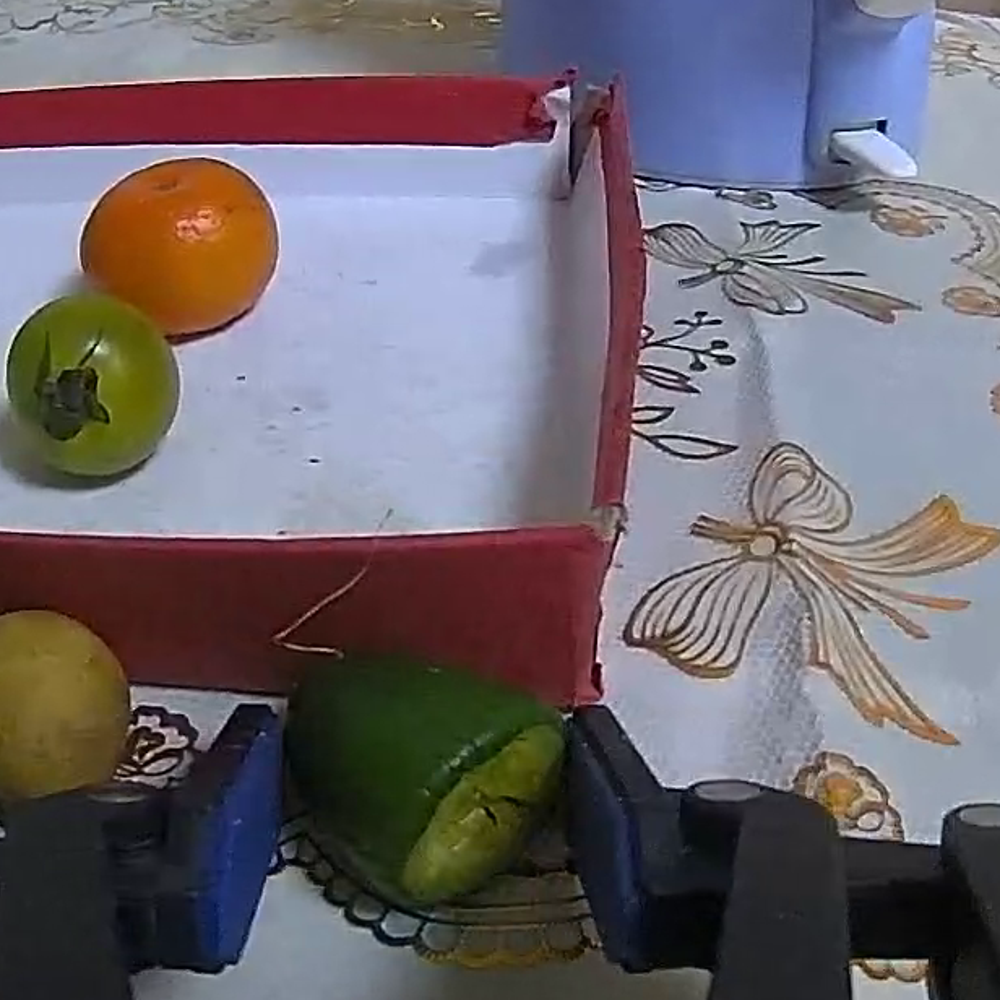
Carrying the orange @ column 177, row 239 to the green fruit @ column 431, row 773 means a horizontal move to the right in the frame.
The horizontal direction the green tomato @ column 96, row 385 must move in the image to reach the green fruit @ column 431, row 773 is right.
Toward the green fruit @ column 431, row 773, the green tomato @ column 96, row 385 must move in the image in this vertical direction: down.
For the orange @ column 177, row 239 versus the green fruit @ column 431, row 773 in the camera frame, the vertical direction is up.
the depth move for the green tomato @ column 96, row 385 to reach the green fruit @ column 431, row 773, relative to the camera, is closer
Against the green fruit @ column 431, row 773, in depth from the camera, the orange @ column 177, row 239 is farther.
